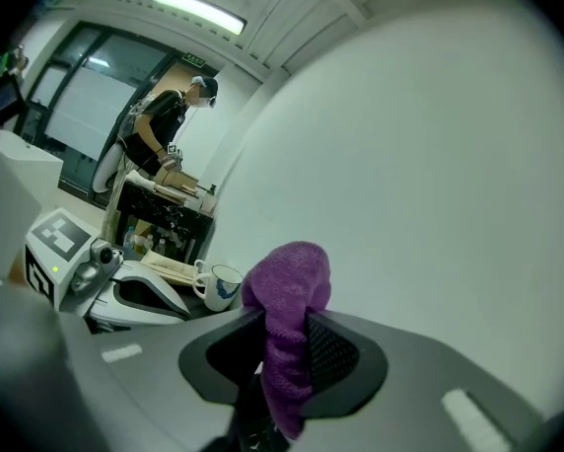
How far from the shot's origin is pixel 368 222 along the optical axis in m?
0.165

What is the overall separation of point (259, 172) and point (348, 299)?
1.716 feet

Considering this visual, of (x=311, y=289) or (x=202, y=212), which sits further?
(x=202, y=212)

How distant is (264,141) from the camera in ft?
2.349

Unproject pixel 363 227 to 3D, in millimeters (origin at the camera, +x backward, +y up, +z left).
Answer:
(-167, -1, -99)

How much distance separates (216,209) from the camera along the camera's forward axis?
0.922 meters

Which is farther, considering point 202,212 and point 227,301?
point 202,212

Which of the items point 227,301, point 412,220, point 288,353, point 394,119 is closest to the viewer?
point 288,353

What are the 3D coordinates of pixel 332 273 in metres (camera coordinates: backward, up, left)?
(-0.175, -0.060, -0.064)

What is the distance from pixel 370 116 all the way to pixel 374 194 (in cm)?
18.0

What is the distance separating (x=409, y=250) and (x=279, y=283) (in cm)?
12.9

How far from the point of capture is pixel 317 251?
111mm

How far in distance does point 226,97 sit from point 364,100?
223.6cm

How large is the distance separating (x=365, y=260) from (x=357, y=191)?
0.316ft

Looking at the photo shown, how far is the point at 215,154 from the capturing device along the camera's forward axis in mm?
1593

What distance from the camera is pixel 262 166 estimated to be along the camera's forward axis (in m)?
0.554

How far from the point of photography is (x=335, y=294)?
16.1 centimetres

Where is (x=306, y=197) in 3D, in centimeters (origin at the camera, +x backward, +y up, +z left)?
(-27.7, 5.4, -4.6)

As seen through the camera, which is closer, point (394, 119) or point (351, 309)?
point (351, 309)

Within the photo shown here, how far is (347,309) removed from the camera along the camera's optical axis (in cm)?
14.3

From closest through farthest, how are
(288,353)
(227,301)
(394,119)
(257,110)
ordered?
(288,353) → (394,119) → (227,301) → (257,110)

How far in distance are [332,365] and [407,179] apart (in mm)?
196

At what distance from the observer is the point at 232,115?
1.653 meters
